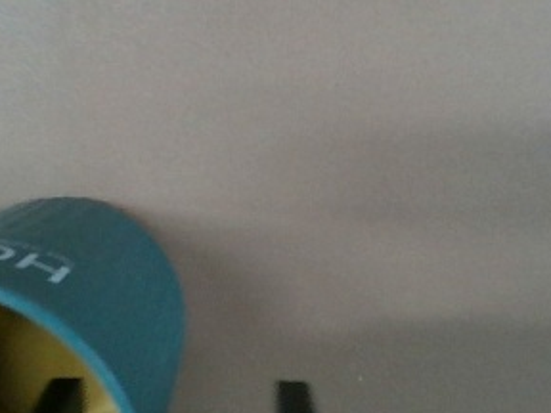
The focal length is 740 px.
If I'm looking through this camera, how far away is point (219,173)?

Maybe 226 millimeters.

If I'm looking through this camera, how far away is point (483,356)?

Maybe 238 millimeters.

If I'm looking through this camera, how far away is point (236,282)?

Maybe 233 millimeters.

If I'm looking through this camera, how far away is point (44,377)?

Maybe 235 millimeters.

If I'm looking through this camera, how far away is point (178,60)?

Maybe 219 millimeters.

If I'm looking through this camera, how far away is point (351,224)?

Maybe 229 millimeters.

